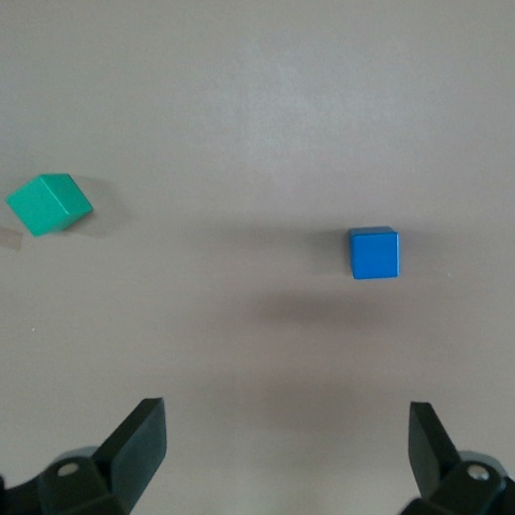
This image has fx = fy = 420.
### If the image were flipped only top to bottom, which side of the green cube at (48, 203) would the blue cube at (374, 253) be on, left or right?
right

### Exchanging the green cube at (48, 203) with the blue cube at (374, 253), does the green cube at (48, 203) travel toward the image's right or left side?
right

